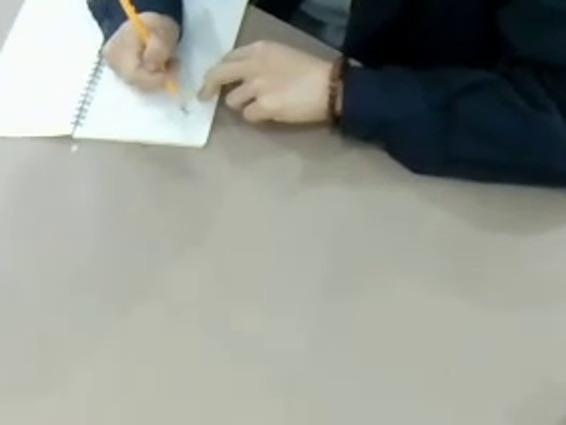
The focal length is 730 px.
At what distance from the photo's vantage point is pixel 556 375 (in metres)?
0.549

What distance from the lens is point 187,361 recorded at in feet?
1.968

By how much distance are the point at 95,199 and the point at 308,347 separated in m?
0.254

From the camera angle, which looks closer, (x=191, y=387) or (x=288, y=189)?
(x=191, y=387)

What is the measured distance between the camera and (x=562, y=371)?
0.550 metres

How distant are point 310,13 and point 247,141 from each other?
240 millimetres

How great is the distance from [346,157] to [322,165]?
2.3 cm

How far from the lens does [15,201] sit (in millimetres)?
700

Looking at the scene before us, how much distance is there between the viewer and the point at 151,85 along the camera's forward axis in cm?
70.2

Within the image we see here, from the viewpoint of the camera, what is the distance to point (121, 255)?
25.74 inches

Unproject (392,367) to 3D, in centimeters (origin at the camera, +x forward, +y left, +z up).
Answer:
(57.2, -8.7, -12.4)

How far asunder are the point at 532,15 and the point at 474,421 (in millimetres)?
337

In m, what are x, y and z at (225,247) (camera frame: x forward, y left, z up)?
(0.642, 0.050, -0.030)

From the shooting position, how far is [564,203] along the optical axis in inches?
24.31

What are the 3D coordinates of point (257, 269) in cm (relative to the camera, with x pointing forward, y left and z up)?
(62.8, 2.2, -4.9)

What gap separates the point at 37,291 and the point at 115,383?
0.124 metres

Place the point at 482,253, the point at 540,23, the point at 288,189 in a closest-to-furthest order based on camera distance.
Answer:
1. the point at 540,23
2. the point at 482,253
3. the point at 288,189

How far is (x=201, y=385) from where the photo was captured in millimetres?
588

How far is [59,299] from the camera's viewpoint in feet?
2.114

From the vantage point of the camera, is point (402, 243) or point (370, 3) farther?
point (370, 3)

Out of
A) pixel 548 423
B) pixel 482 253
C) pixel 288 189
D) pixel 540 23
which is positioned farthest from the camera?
pixel 288 189

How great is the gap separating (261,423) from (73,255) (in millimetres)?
240
